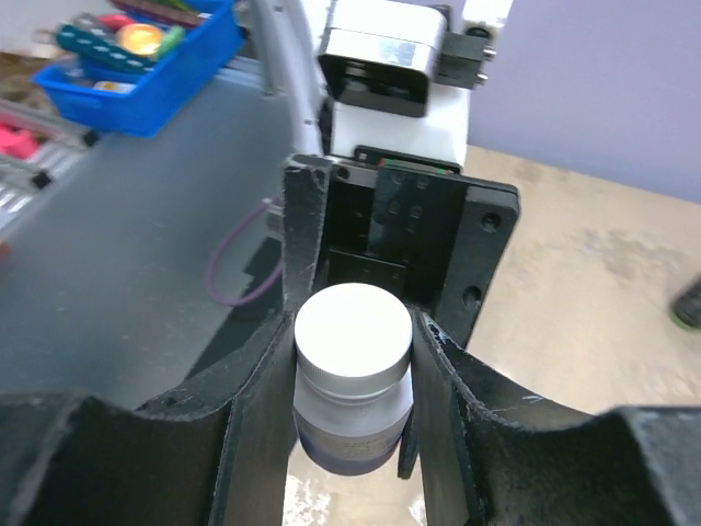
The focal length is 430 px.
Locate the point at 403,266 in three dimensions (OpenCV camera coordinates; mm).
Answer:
(21, -1, 209)

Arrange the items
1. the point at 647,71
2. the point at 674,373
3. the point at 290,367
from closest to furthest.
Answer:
the point at 290,367, the point at 674,373, the point at 647,71

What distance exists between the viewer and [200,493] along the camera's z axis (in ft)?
0.204

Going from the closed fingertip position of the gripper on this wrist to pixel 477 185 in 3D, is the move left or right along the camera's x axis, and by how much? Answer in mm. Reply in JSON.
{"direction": "right", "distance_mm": 50}

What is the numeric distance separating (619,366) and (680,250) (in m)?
0.221

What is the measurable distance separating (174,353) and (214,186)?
0.274 metres

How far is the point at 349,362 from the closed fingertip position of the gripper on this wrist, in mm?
22

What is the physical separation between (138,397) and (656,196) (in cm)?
76.7

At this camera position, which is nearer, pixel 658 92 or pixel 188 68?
pixel 658 92

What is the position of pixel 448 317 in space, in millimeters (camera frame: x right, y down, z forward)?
(37, 20, 181)

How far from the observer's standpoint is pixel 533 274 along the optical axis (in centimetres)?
57.6

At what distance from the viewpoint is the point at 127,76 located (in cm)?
72.2

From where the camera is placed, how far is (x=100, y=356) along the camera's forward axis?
0.512m

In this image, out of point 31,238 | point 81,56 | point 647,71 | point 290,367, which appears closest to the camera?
point 290,367

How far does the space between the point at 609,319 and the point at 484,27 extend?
19.50 inches

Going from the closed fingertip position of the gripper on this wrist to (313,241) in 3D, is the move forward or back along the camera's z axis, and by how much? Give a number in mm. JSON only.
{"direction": "forward", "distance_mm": 37}

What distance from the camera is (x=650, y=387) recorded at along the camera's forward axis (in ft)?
1.598

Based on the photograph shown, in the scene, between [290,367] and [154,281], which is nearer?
[290,367]

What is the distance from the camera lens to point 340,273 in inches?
8.67

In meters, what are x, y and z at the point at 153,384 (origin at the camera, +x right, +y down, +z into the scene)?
(-0.236, 0.132, 0.493)

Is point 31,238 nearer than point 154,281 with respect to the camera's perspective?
No

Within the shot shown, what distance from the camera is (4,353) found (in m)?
0.516

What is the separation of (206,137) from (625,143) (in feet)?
2.198

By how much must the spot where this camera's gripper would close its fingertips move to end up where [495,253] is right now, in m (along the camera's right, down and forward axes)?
(0.056, -0.024, 0.024)

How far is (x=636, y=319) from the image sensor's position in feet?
1.756

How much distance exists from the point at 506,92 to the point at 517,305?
1.108 feet

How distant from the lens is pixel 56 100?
2.267ft
